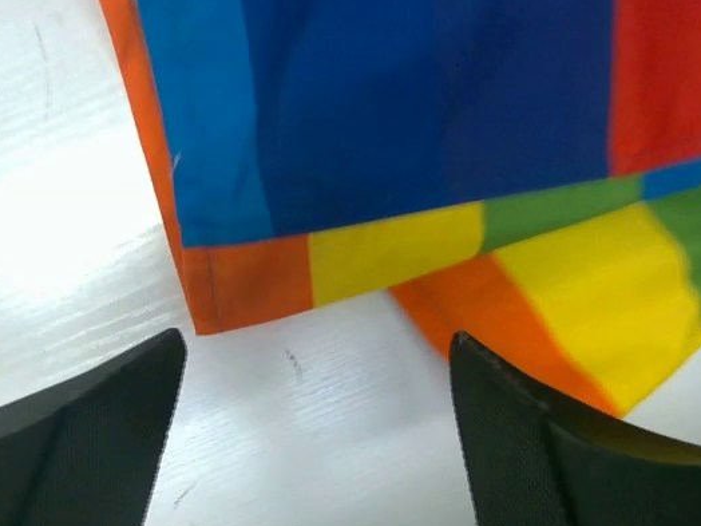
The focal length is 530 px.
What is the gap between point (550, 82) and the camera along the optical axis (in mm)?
195

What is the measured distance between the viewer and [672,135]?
20.6cm

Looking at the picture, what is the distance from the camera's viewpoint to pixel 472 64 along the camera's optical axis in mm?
191

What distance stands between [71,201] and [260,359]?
0.096 meters

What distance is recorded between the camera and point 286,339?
8.69 inches

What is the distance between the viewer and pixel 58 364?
204 millimetres

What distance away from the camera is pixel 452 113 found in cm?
19.5

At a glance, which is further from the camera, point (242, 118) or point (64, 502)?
point (242, 118)

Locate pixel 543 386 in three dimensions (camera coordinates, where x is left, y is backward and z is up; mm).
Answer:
(-38, -103, -24)

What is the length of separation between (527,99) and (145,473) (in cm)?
17.5

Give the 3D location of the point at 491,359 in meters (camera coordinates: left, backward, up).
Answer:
(-0.032, -0.120, -0.022)

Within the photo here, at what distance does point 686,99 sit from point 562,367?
120 mm

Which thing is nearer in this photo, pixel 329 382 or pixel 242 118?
pixel 242 118

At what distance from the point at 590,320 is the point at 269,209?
15.4cm

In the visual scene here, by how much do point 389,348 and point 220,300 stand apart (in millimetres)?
78

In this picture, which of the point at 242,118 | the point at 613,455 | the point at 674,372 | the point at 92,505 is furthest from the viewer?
the point at 674,372

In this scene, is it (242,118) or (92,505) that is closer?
(92,505)

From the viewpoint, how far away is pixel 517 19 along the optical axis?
188 millimetres

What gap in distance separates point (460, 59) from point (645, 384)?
6.89 inches

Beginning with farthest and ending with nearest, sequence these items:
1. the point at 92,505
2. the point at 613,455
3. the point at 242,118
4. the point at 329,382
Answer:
1. the point at 329,382
2. the point at 242,118
3. the point at 92,505
4. the point at 613,455

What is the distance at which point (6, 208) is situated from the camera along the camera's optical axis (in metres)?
0.191

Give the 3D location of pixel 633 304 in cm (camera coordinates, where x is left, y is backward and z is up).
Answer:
(-13.1, -24.5, -1.9)

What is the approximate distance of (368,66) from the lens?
0.188 metres
